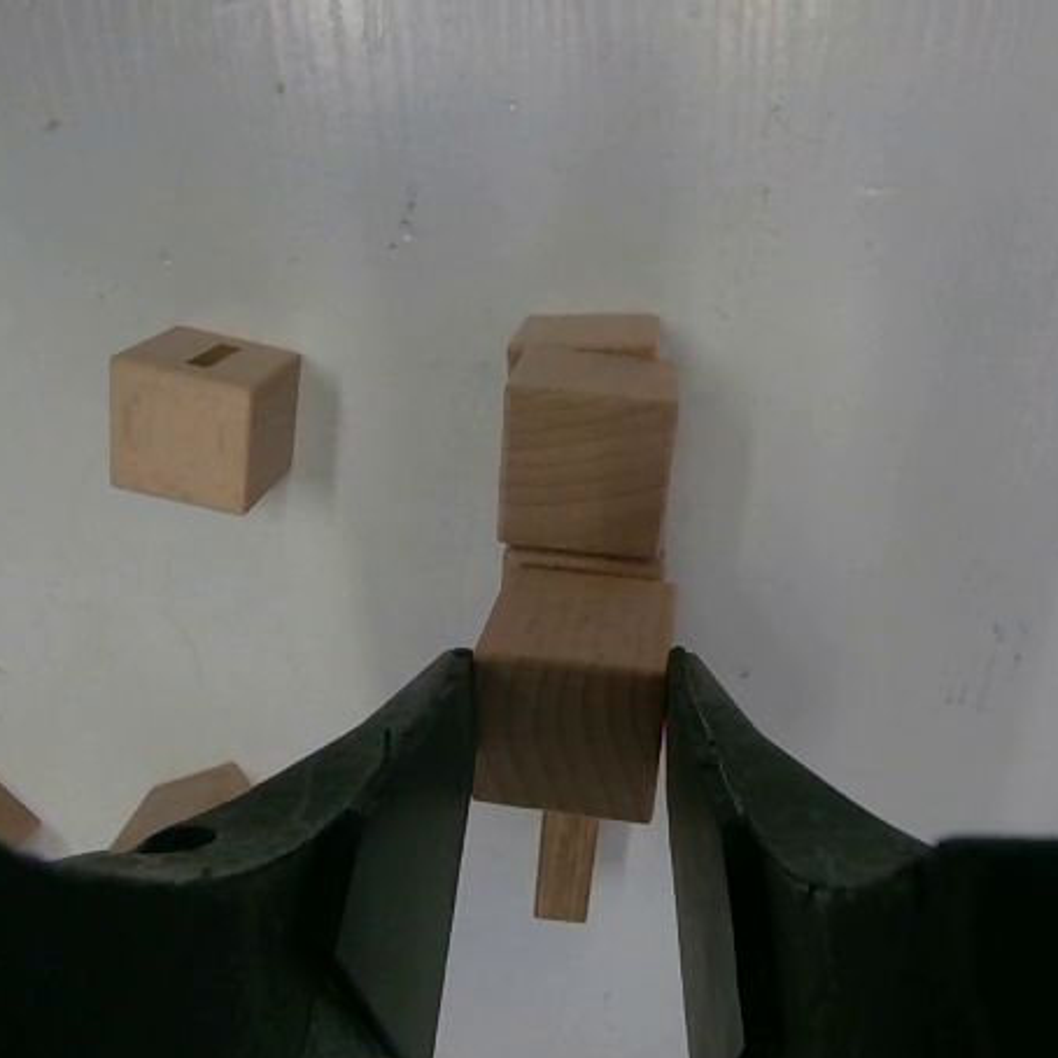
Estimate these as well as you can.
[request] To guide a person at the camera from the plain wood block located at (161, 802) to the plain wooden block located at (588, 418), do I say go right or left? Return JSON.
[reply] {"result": "right"}
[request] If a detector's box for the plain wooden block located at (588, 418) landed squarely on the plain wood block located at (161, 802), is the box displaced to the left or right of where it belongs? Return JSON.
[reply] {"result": "left"}
